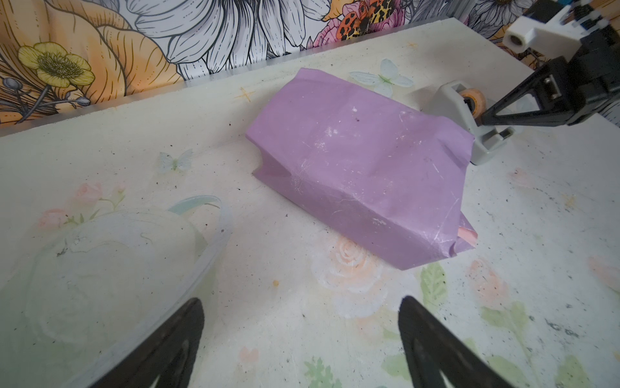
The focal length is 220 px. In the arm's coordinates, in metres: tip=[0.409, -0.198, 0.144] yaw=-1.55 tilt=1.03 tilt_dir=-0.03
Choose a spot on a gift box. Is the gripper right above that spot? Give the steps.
Gift box: at (352, 144)
Where the gripper would land: (290, 325)
Error right in the picture: about 0.057 m
Error up in the picture: about 0.141 m
Picture right, in the arm's axes = (cos(yaw), sin(yaw)) = (cos(-1.55), sin(-1.55)) = (0.021, -1.000)
Picture up, in the arm's axes = (-sin(yaw), cos(yaw)) = (1.000, 0.021)
Move = error right * picture right + error up * picture up = 0.057 * (0.021, -1.000) + 0.141 * (1.000, 0.021) = (0.142, -0.054) m
New position = tip + move = (0.409, -0.198) + (0.142, -0.054) = (0.551, -0.252) m
Length of the move = sqrt(0.142^2 + (-0.054)^2) = 0.152 m
Lined up (within 0.02 m)? 0.152 >= 0.02, so no
